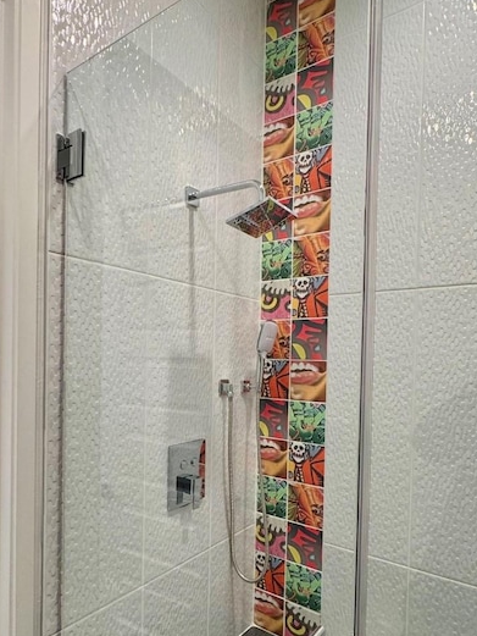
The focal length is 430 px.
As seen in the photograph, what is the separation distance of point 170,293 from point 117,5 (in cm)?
68

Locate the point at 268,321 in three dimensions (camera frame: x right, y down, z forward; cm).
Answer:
(10, 2, 134)

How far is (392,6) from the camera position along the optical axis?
48.1 inches

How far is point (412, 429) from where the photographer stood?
3.67ft

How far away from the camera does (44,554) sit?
85cm

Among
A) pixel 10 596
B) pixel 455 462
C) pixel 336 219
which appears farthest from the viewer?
pixel 336 219

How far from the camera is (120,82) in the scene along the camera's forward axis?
3.50 feet

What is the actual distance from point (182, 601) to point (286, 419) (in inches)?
22.8

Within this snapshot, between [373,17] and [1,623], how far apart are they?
156cm

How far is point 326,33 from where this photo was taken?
1312 mm

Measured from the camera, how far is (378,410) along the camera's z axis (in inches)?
45.7

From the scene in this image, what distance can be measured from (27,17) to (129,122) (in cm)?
25

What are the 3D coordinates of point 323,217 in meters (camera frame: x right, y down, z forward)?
(0.25, -0.28, 1.29)

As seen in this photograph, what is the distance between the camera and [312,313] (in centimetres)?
129

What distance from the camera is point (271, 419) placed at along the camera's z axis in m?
1.32

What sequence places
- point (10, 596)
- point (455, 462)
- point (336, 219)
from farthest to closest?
point (336, 219) > point (455, 462) > point (10, 596)

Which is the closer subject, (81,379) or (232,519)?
(81,379)

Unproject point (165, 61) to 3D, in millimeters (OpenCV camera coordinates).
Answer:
(-177, -615, 1148)

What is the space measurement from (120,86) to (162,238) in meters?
0.34

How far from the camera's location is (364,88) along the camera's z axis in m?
1.13

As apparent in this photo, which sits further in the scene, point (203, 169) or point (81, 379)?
point (203, 169)

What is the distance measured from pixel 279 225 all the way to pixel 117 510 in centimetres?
91

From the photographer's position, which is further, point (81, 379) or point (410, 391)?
point (410, 391)
